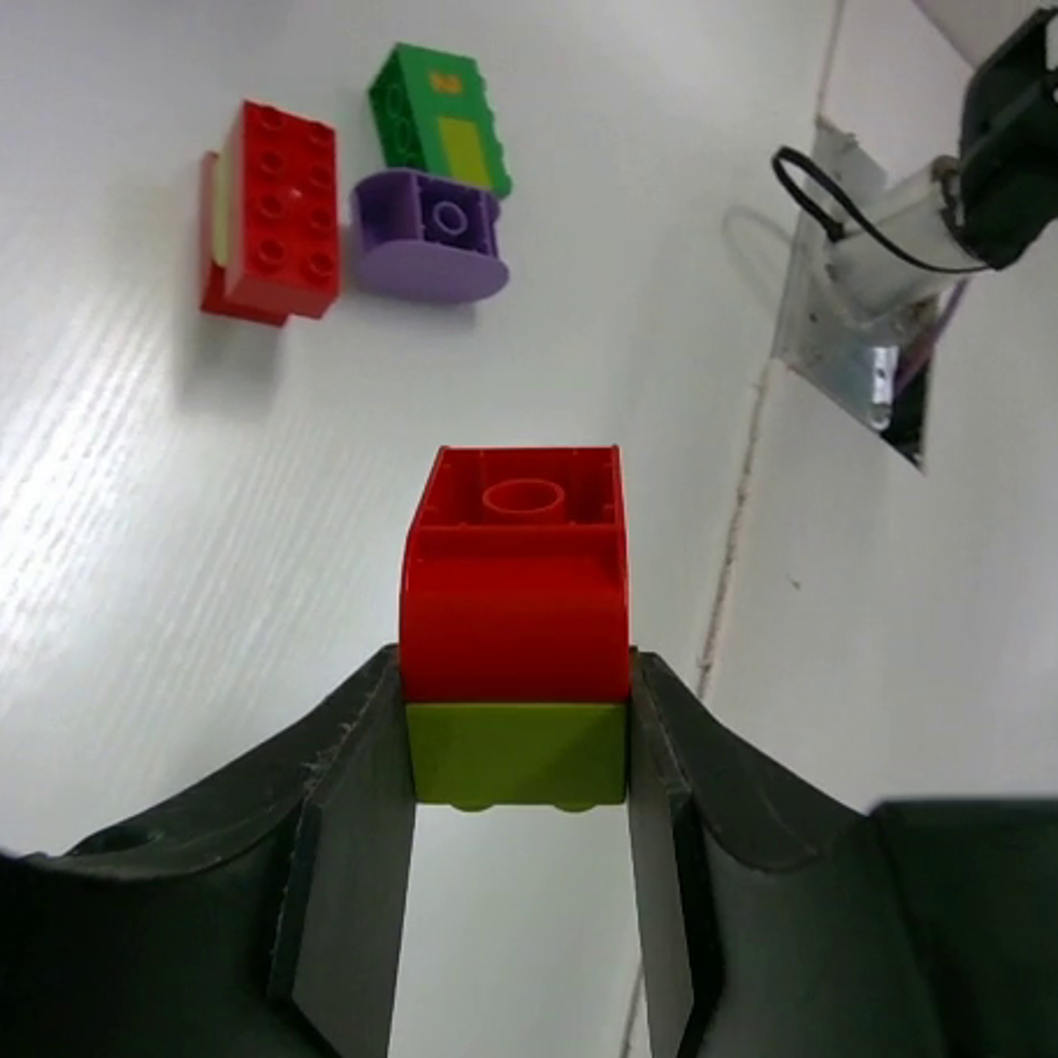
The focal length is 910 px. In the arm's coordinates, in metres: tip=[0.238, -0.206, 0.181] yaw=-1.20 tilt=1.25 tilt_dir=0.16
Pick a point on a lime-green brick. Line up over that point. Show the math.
Lime-green brick: at (518, 755)
Spot straight below the gripper: (522, 670)
Offset right in the image ≈ -0.007 m
Offset up in the image ≈ -0.015 m
Image right, in the arm's axes = (cos(yaw), sin(yaw)) = (cos(-1.20), sin(-1.20)) = (0.362, -0.932)
Image up, in the arm's axes = (-sin(yaw), cos(yaw)) = (0.932, 0.362)
Move = offset right · image right + offset up · image up = -0.007 · (0.362, -0.932) + (-0.015) · (0.932, 0.362) = (-0.017, 0.001) m
Target = tip + move = (0.238, -0.206) + (-0.017, 0.001) = (0.221, -0.205) m
Length of the move = √((-0.017)² + 0.001²) = 0.017 m
Lined up to begin with (within 0.02 m)? 0.017 < 0.02, so yes
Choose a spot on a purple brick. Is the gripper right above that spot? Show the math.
Purple brick: at (432, 233)
Spot straight below the gripper: (522, 670)
Offset right in the image ≈ 0.040 m (measured parallel to the ground, though from here the point appears left of the landing spot)
Offset up in the image ≈ 0.198 m
Image right, in the arm's axes = (cos(yaw), sin(yaw)) = (cos(-1.20), sin(-1.20)) = (0.362, -0.932)
Image up, in the arm's axes = (-sin(yaw), cos(yaw)) = (0.932, 0.362)
Move = offset right · image right + offset up · image up = 0.040 · (0.362, -0.932) + 0.198 · (0.932, 0.362) = (0.199, 0.034) m
Target = tip + move = (0.238, -0.206) + (0.199, 0.034) = (0.437, -0.172) m
Length of the move = √(0.199² + 0.034²) = 0.202 m
Lined up (within 0.02 m)? 0.202 ≥ 0.02, so no
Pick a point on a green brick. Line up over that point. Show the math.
Green brick: at (441, 121)
Spot straight below the gripper: (522, 670)
Offset right in the image ≈ 0.044 m (measured parallel to the ground, though from here the point appears left of the landing spot)
Offset up in the image ≈ 0.256 m
Image right, in the arm's axes = (cos(yaw), sin(yaw)) = (cos(-1.20), sin(-1.20)) = (0.362, -0.932)
Image up, in the arm's axes = (-sin(yaw), cos(yaw)) = (0.932, 0.362)
Move = offset right · image right + offset up · image up = 0.044 · (0.362, -0.932) + 0.256 · (0.932, 0.362) = (0.255, 0.052) m
Target = tip + move = (0.238, -0.206) + (0.255, 0.052) = (0.493, -0.154) m
Length of the move = √(0.255² + 0.052²) = 0.260 m
Lined up to begin with (within 0.02 m)? 0.260 ≥ 0.02, so no
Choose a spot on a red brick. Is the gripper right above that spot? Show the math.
Red brick: at (279, 207)
Spot straight below the gripper: (522, 670)
Offset right in the image ≈ -0.021 m
Offset up in the image ≈ 0.166 m
Image right, in the arm's axes = (cos(yaw), sin(yaw)) = (cos(-1.20), sin(-1.20)) = (0.362, -0.932)
Image up, in the arm's axes = (-sin(yaw), cos(yaw)) = (0.932, 0.362)
Move = offset right · image right + offset up · image up = -0.021 · (0.362, -0.932) + 0.166 · (0.932, 0.362) = (0.147, 0.080) m
Target = tip + move = (0.238, -0.206) + (0.147, 0.080) = (0.385, -0.126) m
Length of the move = √(0.147² + 0.080²) = 0.167 m
Lined up (within 0.02 m)? 0.167 ≥ 0.02, so no
